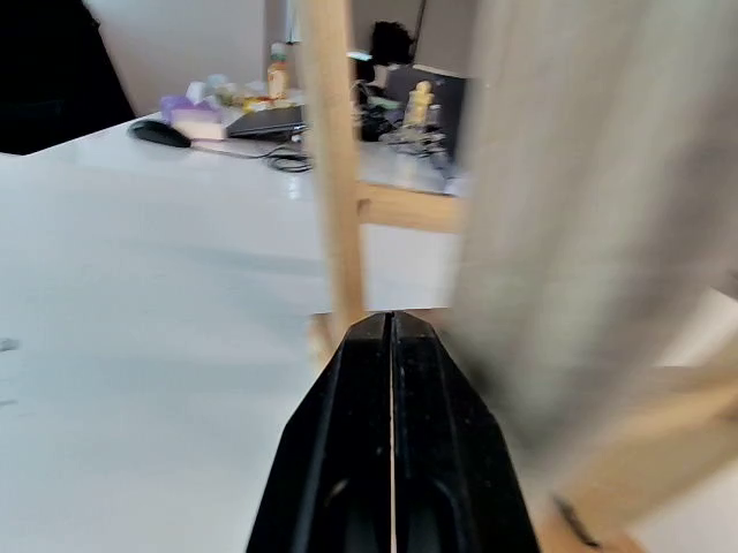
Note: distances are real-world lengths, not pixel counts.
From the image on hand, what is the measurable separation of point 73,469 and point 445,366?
218mm

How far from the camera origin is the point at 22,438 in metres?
0.186

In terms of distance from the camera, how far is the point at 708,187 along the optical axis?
0.204ft

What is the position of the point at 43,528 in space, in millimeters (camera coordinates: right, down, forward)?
(-155, 105, 157)

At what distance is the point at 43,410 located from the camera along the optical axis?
20.1cm

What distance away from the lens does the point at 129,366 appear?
0.239 meters

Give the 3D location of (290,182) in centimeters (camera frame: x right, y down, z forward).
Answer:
(-16.3, -20.8, 62.2)

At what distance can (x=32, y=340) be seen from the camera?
0.239m

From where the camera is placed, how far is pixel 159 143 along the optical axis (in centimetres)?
64.0

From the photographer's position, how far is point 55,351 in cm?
23.6

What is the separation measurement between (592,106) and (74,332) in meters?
0.327

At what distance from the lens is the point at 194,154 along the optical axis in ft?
2.083

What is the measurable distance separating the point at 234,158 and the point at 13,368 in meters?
0.546

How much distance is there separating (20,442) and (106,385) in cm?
4.9

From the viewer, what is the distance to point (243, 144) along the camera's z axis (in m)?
0.749

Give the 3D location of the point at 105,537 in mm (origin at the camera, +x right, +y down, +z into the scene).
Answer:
(-128, 110, 160)

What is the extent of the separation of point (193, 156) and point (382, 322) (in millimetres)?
688
